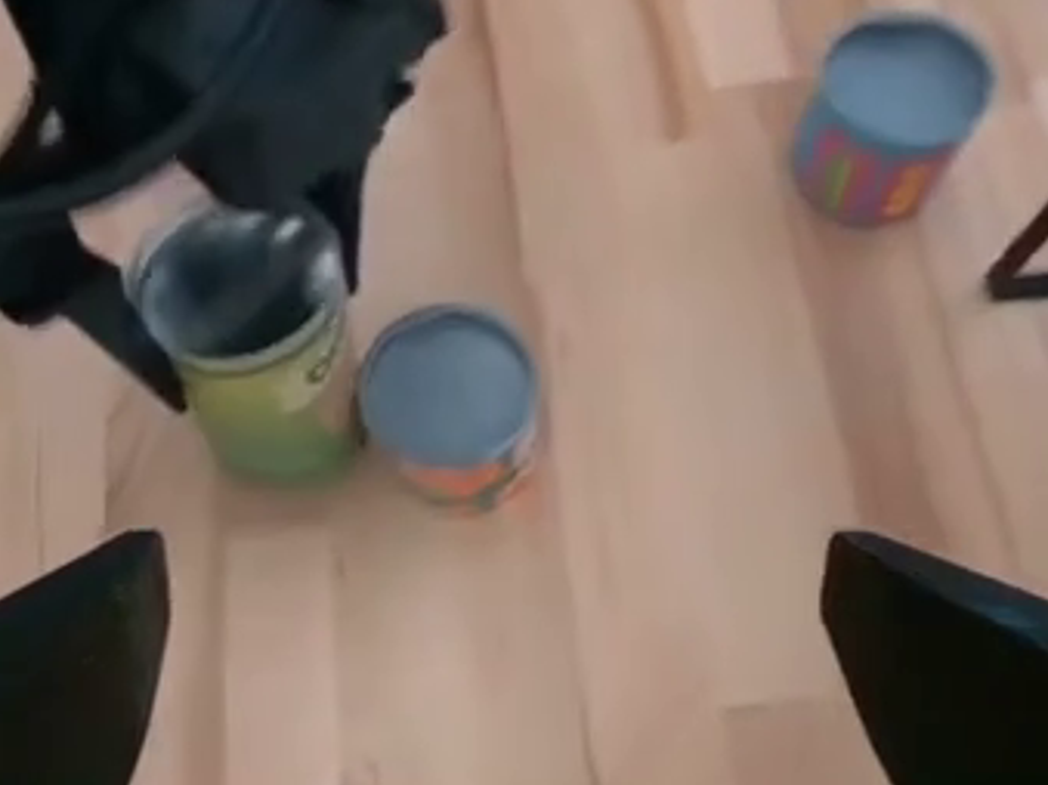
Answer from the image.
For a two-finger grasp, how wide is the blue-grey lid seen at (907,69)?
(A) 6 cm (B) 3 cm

(A) 6 cm

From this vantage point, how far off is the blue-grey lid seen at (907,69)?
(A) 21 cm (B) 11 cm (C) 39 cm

(C) 39 cm

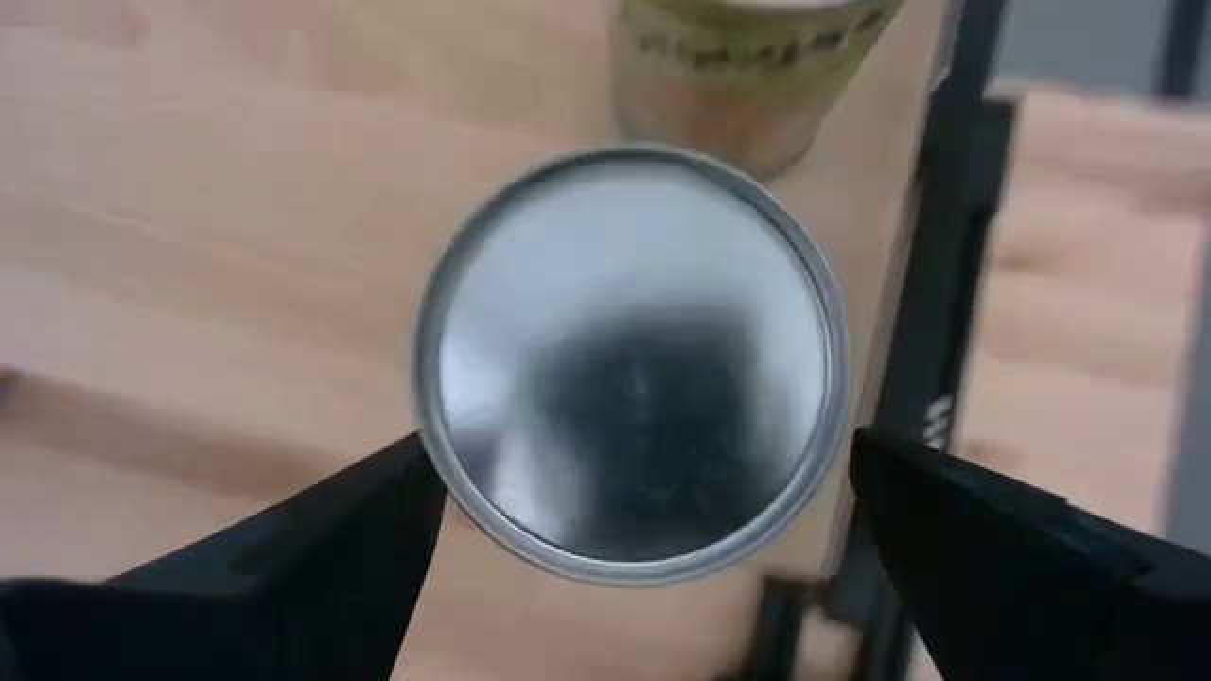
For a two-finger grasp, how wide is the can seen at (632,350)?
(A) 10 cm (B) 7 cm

(B) 7 cm

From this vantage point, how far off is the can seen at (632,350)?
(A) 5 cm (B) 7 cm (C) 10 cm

(C) 10 cm

